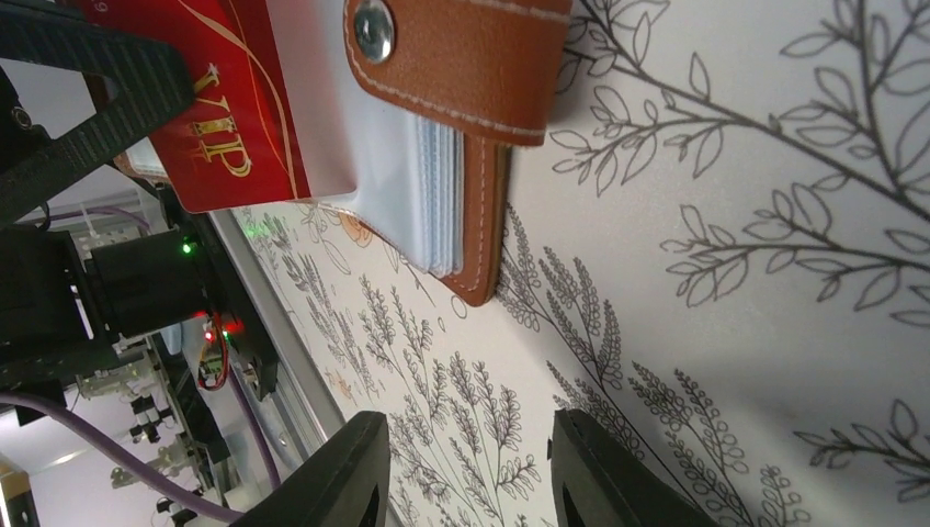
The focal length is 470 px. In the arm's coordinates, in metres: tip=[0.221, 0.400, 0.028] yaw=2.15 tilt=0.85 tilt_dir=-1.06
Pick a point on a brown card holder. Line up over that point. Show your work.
Brown card holder: pixel (466, 71)
Going straight down, the gripper lands at: (540, 395)
Gap right in the picture ≈ 0.000 m
Gap up in the picture ≈ 0.068 m
Picture right, in the arm's axes = (cos(yaw), sin(yaw)) = (cos(2.15), sin(2.15)) = (-0.547, 0.837)
Picture up, in the arm's axes = (-sin(yaw), cos(yaw)) = (-0.837, -0.547)
Move = gap right · picture right + gap up · picture up = 0.000 · (-0.547, 0.837) + 0.068 · (-0.837, -0.547) = (-0.057, -0.037) m
Goal = tip + move = (0.221, 0.400) + (-0.057, -0.037) = (0.164, 0.363) m
Distance to move = √((-0.057)² + (-0.037)²) = 0.068 m
Lined up before moving (within 0.02 m)? 0.068 ≥ 0.02, so no
